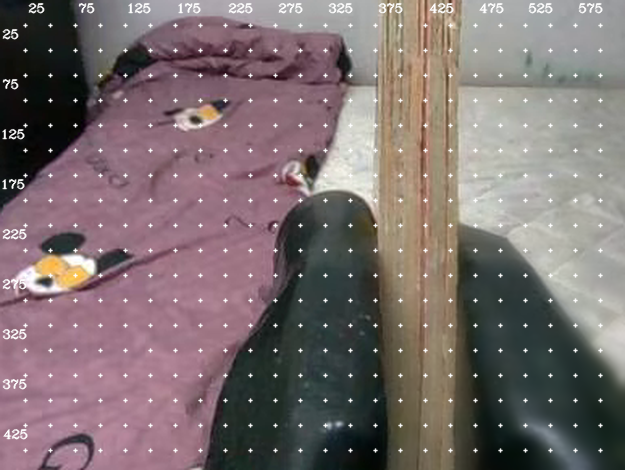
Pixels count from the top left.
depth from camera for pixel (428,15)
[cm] 7.3 cm
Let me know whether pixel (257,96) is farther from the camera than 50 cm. yes
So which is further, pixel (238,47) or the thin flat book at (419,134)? pixel (238,47)
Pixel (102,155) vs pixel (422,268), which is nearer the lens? pixel (422,268)
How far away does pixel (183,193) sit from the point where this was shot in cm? 96.6 cm
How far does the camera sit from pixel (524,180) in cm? 100.6 cm
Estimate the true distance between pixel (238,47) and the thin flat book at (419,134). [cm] 134.6 cm
